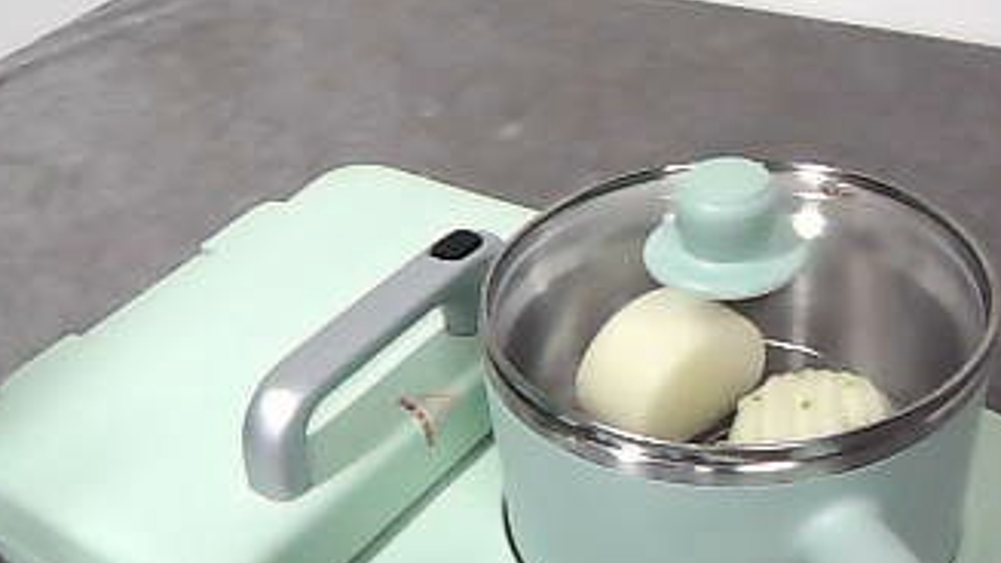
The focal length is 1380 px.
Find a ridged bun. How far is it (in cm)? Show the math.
Pixel: (806, 405)
Opposite edges: (734, 421), (877, 389)
Apparent size = √((877 - 734)² + (421 - 389)²) = 147 px
Actual size ≈ 4.4 cm
Distance from the camera = focal length · actual size / apparent size = 1380 · 4.4 / 147 = 41.3 cm
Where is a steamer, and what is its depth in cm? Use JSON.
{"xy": [717, 463], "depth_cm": 38.6}
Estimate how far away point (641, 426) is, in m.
0.457
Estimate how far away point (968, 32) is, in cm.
82.2
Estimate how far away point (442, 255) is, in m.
0.519
